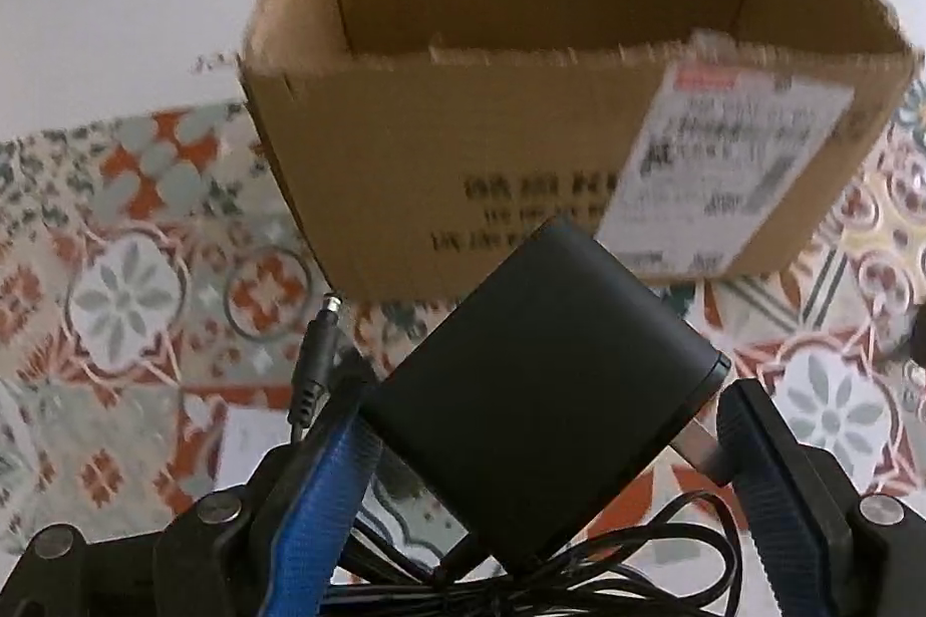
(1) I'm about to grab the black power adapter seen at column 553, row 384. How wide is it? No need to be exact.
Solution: about 5 centimeters
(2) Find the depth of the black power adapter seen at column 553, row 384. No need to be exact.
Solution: about 10 centimeters
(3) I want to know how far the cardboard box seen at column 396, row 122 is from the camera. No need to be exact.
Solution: about 19 centimeters
